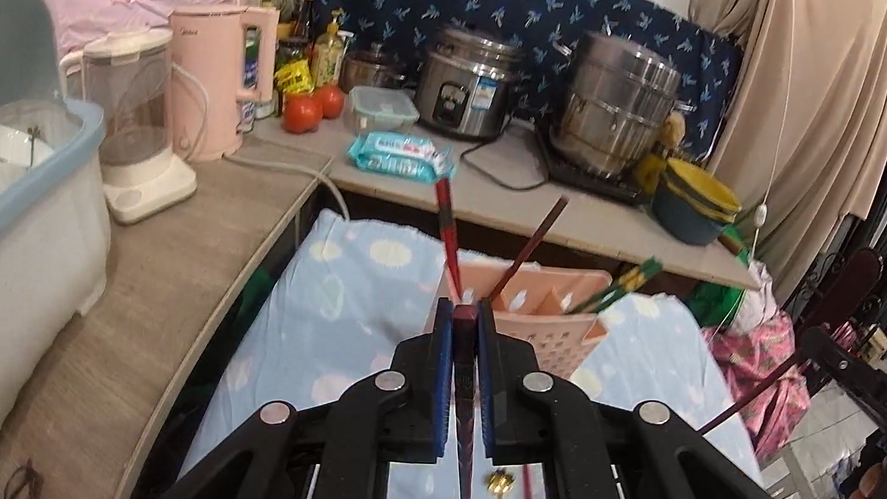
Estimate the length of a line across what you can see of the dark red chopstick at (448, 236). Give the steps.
Real size ≈ 9.3 cm
Edges: (441, 178), (455, 290)
Size in pixels = √((455 - 441)² + (290 - 178)²) = 113 px
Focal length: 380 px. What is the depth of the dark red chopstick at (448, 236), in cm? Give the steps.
Depth = focal length × real size / size in pixels = 380 × 9.3 / 113 = 31.3 cm
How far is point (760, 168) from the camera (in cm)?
99.9
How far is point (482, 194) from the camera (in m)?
0.714
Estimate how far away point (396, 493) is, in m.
0.254
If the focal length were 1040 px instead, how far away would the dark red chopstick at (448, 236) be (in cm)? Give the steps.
Depth = focal length × real size / size in pixels = 1040 × 9.3 / 113 = 85.6 cm
